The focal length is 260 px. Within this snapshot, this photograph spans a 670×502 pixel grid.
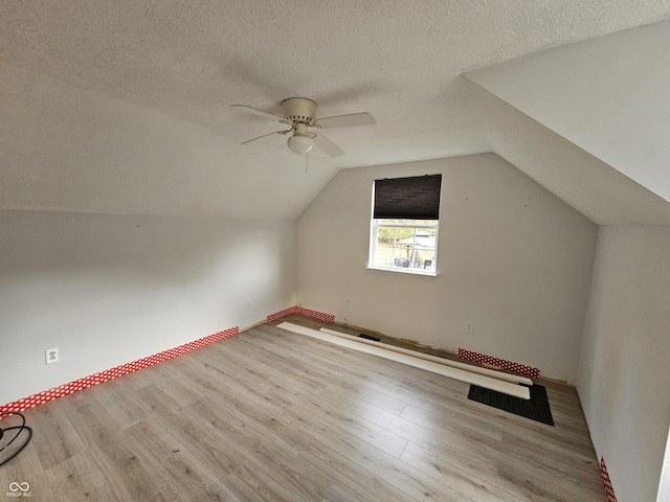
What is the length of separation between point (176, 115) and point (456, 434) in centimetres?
309

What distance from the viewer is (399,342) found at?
3.42 meters

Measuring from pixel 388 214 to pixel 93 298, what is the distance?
129 inches

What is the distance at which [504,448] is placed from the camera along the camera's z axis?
1.81m

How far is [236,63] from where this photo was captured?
1.30m

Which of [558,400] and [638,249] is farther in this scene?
[558,400]

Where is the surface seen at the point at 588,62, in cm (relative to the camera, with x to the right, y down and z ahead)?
(104, -77, 106)

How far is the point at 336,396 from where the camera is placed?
2.31 metres

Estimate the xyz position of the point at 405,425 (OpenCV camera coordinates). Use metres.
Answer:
(0.55, 1.35, 2.00)

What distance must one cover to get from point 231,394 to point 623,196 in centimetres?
298

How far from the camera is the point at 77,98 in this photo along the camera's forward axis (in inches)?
58.8

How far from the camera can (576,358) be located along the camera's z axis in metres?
2.48

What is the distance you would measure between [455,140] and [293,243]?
2867 mm

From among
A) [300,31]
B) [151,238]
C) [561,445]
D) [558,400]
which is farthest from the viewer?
[151,238]

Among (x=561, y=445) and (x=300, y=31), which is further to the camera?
(x=561, y=445)

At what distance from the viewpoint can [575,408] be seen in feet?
7.27

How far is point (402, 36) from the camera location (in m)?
1.09

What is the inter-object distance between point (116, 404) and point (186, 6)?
2809mm

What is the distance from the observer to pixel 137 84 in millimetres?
1446

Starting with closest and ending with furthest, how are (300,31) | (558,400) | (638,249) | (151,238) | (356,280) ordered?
(300,31)
(638,249)
(558,400)
(151,238)
(356,280)

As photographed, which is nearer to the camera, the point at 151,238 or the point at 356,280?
the point at 151,238

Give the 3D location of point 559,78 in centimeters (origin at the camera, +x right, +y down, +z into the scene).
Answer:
(97, -74, 112)

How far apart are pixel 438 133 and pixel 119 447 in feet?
11.0
